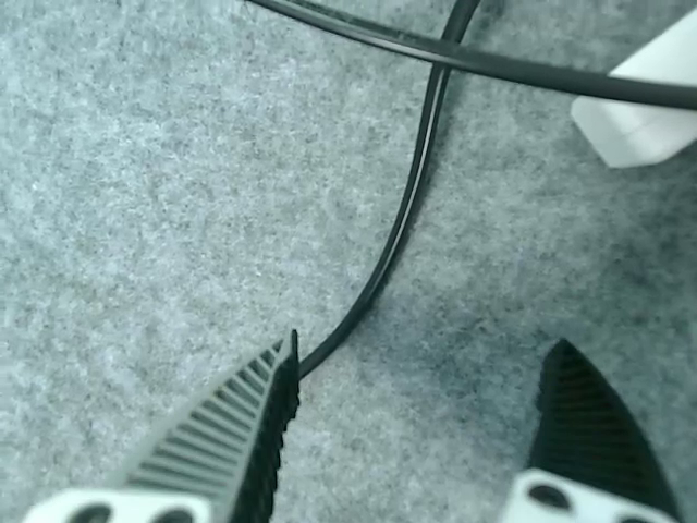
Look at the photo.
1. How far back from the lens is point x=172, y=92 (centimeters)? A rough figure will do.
approx. 17 cm
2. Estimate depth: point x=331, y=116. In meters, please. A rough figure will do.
approx. 0.16 m
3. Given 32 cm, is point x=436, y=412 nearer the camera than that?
yes
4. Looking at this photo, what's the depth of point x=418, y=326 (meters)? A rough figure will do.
approx. 0.16 m
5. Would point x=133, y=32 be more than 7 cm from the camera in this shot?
yes
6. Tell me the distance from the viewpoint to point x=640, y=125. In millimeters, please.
approx. 114 mm
